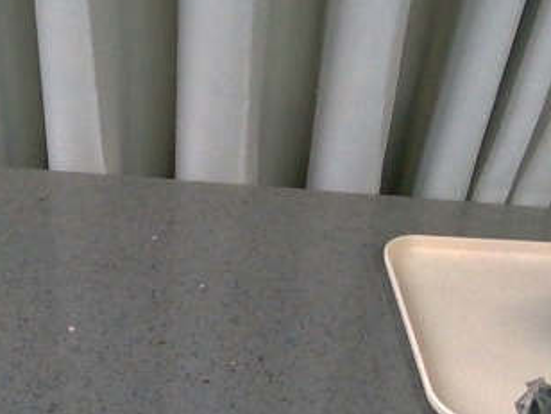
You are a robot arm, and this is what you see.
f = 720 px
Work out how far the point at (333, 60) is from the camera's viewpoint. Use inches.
26.0 inches
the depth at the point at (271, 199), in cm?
68.9 centimeters
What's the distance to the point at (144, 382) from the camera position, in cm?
44.0 centimeters
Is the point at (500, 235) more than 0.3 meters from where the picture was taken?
Yes
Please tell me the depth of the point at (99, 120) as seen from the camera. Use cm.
66.5 centimeters
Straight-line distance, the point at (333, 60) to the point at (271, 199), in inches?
5.4 inches
